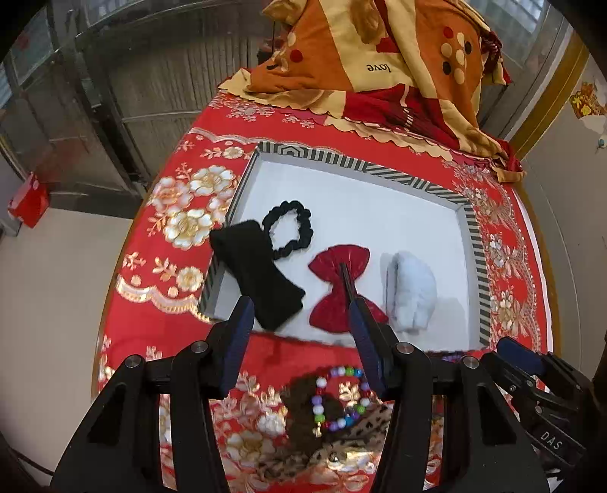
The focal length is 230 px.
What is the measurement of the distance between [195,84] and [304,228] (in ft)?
2.390

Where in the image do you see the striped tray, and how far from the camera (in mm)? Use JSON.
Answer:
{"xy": [364, 167], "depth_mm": 295}

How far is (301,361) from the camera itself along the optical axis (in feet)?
0.701

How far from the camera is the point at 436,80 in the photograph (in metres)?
0.354

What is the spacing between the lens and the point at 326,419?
169 mm

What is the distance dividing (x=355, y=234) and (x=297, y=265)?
0.268 ft

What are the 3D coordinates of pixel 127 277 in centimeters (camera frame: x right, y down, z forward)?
(-19.9, 3.4, 21.5)

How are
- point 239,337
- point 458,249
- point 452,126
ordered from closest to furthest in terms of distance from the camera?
point 239,337
point 458,249
point 452,126

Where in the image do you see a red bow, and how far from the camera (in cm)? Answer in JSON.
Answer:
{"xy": [337, 284], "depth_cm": 23.6}

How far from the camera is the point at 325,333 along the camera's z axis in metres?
0.225

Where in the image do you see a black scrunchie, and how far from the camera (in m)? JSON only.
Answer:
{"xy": [288, 229], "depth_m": 0.271}

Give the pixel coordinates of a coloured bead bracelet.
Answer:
(337, 398)

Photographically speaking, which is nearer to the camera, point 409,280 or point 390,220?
point 409,280

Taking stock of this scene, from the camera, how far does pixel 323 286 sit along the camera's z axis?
0.247 m

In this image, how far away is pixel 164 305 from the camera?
21.9 centimetres

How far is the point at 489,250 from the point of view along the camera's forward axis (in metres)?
0.304

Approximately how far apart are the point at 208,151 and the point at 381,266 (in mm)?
298

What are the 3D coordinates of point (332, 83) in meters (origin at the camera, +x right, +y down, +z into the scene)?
(0.064, -0.331, 0.385)

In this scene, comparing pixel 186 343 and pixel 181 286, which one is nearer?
pixel 186 343

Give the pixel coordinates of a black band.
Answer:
[258,273]

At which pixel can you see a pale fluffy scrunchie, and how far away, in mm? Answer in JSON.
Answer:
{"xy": [411, 292], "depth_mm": 216}

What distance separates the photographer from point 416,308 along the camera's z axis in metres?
0.210

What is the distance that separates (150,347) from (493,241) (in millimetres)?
536
